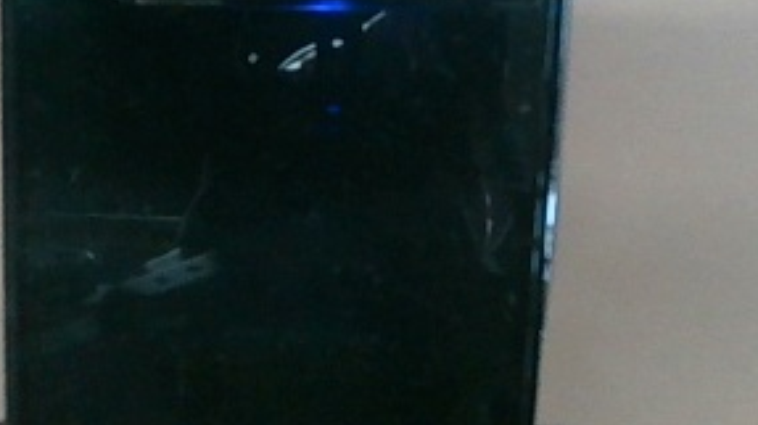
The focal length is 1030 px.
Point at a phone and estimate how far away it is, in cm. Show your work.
Position in the image: (283, 30)
Endpoints: (6, 266), (548, 266)
Apparent size = 548 − 6 = 542 px
True size ≈ 6.8 cm
Depth = focal length × true size / apparent size = 1030 × 6.8 / 542 = 12.9 cm
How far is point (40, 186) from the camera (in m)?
0.127
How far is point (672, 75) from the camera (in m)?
0.229
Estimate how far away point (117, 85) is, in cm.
12.4
